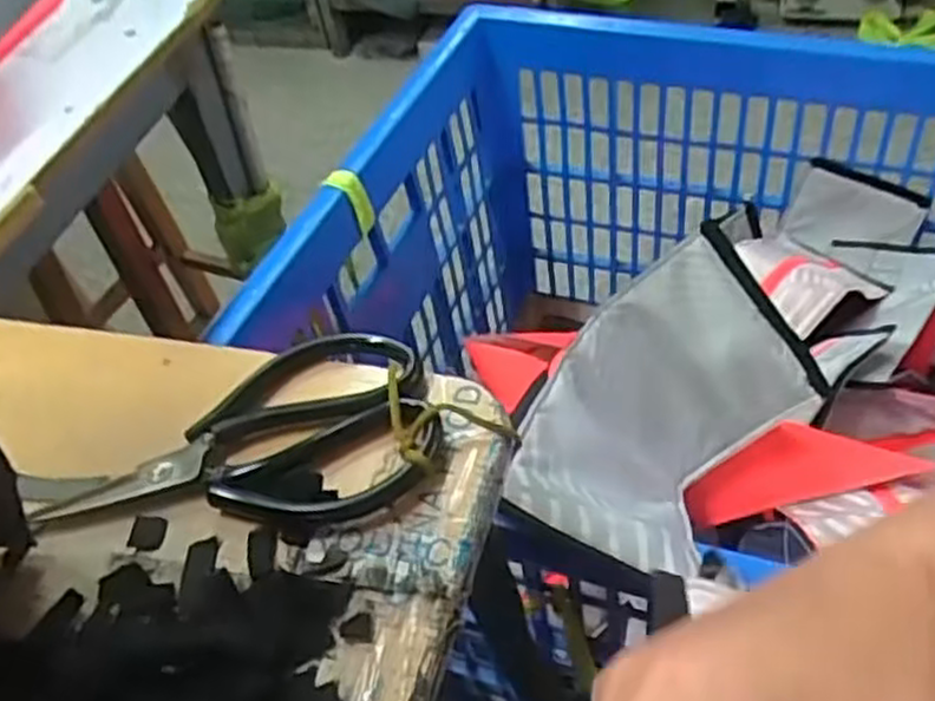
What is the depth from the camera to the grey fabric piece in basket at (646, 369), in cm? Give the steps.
Opposite edges: (757, 211), (524, 513)
Actual span across the view ~ 23.6 cm
Span in pixels = sqrt((757 - 524)**2 + (513 - 211)**2) = 381 px
Focal length ~ 880 px
Depth = focal length * actual span / span in pixels = 880 * 23.6 / 381 = 54.5 cm
